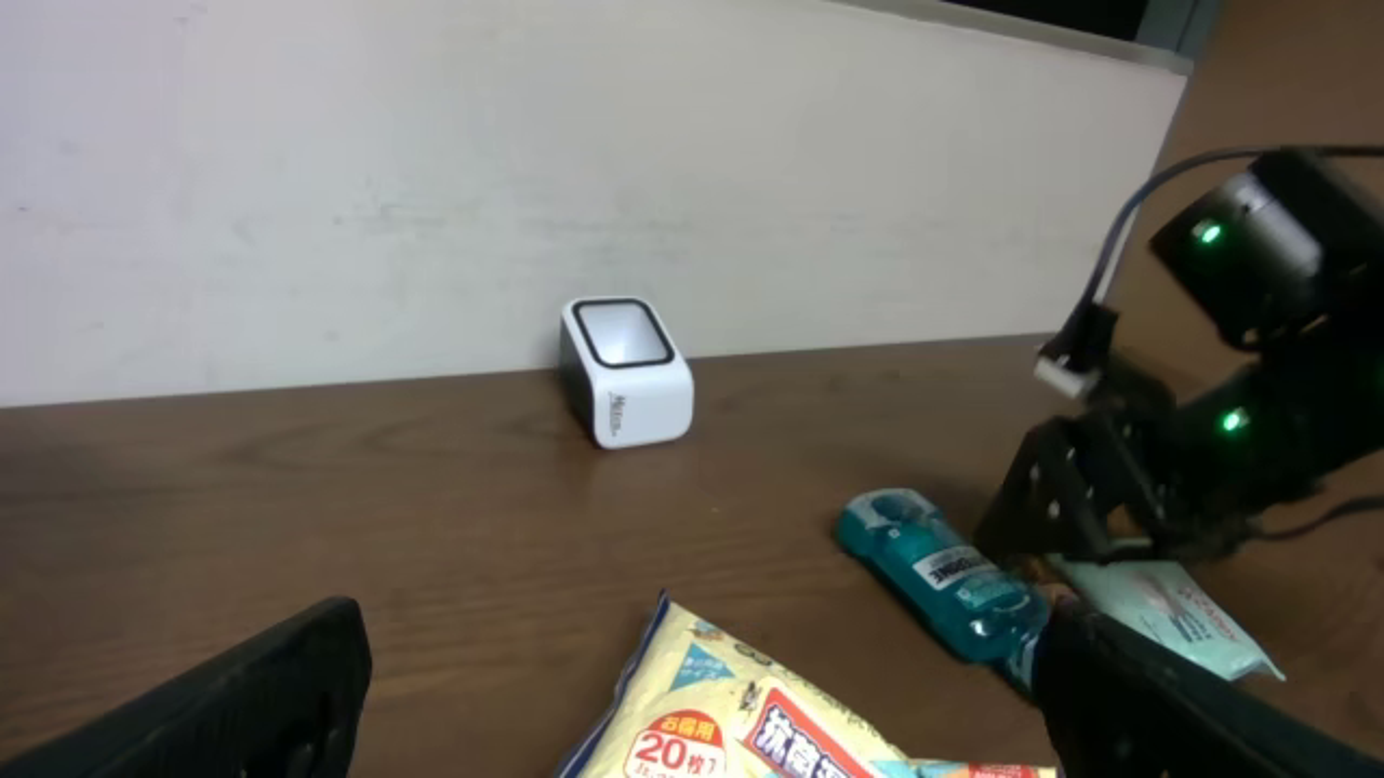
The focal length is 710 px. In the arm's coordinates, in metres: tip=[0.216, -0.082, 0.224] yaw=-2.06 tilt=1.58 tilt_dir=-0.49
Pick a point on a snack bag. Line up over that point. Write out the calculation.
Snack bag: at (714, 714)
Where the gripper would land: below the picture
Error right in the picture ≈ 0.034 m
Error up in the picture ≈ 0.135 m
Picture right, in the arm's axes = (cos(yaw), sin(yaw)) = (cos(-2.06), sin(-2.06)) = (-0.470, -0.883)
Picture up, in the arm's axes = (-sin(yaw), cos(yaw)) = (0.883, -0.470)
Move = error right * picture right + error up * picture up = 0.034 * (-0.470, -0.883) + 0.135 * (0.883, -0.470) = (0.103, -0.093) m
Goal = tip + move = (0.216, -0.082) + (0.103, -0.093) = (0.319, -0.175) m
Distance to move = sqrt(0.103^2 + (-0.093)^2) = 0.139 m
Lined up to begin with (within 0.02 m)? 0.139 >= 0.02, so no
